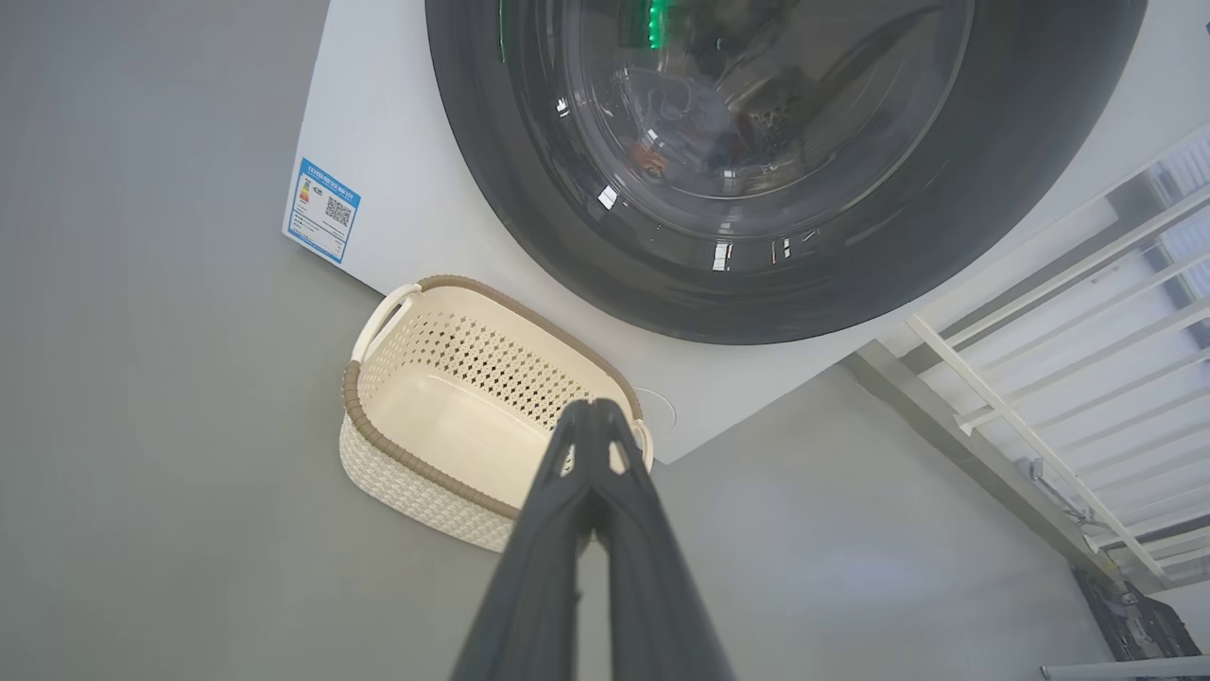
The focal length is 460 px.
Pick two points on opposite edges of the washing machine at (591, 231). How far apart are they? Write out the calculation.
Actual size ≈ 73.6 cm
Endpoints: (284, 231), (1038, 231)
Size in the image = 1038 - 284 = 754 px
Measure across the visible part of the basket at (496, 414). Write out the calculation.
Actual size ≈ 23.6 cm
Endpoints: (431, 526), (550, 323)
Size in the image = sqrt((550 - 431)^2 + (526 - 323)^2) = 235 px
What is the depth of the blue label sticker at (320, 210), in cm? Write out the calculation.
Actual size ≈ 6.8 cm
Endpoints: (293, 202), (353, 220)
Size in the image = sqrt((353 - 293)^2 + (220 - 202)^2) = 63 px
Distance from the camera = focal length * actual size / size in the image = 460 * 6.8 / 63 = 49.7 cm
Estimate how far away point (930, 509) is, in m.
1.18
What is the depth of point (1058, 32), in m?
0.27
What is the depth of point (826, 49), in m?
0.34
